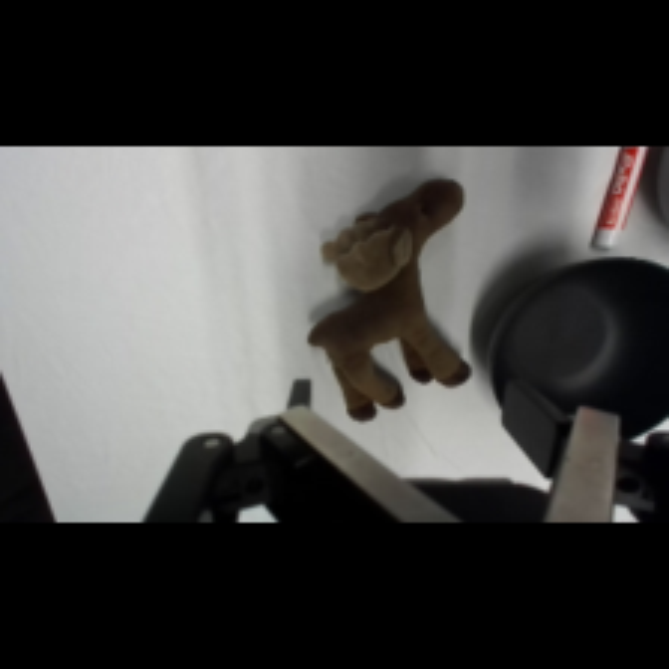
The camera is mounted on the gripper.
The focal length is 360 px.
How much depth separates the marker seen at (616,195) from the black bowl seen at (589,344)? Use millimetres. Reply in plain English.

Approximately 54 mm.

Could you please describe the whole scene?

A brown plush animal resembling a moose or deer lies on a white surface, with a black bowl to its right and a red and white marker near the top right. The jaws of a gripper reach in from the bottom of the picture. A dark object is also partly visible at the right edge.

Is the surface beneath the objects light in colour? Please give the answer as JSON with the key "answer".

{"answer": "yes"}

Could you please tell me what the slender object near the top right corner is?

It is a red and white marker with a greyish end.

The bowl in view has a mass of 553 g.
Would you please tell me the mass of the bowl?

The bowl has a mass of 553 g.

camera to the deer seen at (392,291) distance pls
Use millimetres. Reply in plain English.

Depth: 314 mm.

What depth does the camera see pixel (446,255) at? Use millimetres. Reply in plain English.

351 mm, roughly.

please estimate depth for pixel (240,428)
Use millimetres. Reply in plain English.

Somewhere near 430 mm.

